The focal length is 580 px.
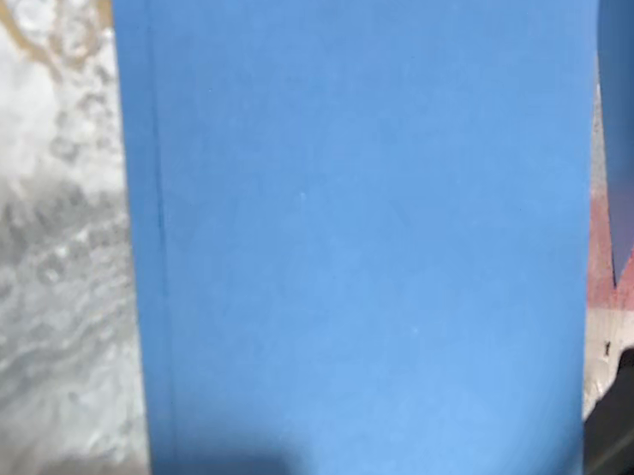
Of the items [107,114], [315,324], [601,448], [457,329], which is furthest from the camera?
[601,448]

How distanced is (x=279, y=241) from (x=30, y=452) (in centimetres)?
3.9

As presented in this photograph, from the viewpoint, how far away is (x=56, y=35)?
6.1 cm

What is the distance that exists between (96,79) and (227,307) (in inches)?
1.28

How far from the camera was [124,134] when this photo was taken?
2.67 inches

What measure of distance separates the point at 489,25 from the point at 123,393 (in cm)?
8.7

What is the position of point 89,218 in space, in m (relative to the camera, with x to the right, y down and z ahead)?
(-0.026, -0.002, 0.066)

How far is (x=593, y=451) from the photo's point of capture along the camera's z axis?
15.7 centimetres

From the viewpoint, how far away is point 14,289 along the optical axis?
0.06 metres

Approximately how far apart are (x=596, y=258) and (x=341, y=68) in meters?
0.18

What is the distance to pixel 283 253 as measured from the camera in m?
0.09

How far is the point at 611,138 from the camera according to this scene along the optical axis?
0.23 metres

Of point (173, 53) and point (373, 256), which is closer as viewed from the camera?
point (173, 53)

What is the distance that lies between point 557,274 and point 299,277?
71 mm

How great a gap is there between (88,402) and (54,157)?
0.03 meters

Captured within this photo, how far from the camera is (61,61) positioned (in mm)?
62

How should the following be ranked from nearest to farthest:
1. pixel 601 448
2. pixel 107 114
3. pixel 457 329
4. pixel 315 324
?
pixel 107 114 → pixel 315 324 → pixel 457 329 → pixel 601 448

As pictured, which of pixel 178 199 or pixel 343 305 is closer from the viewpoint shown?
pixel 178 199

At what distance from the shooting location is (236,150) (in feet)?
0.26

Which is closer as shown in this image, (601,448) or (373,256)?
(373,256)

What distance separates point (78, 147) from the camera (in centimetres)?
6.4

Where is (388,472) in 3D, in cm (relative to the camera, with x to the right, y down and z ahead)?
(1.3, 4.0, 10.7)

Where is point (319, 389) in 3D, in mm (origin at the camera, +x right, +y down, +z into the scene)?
(1, 22, 93)
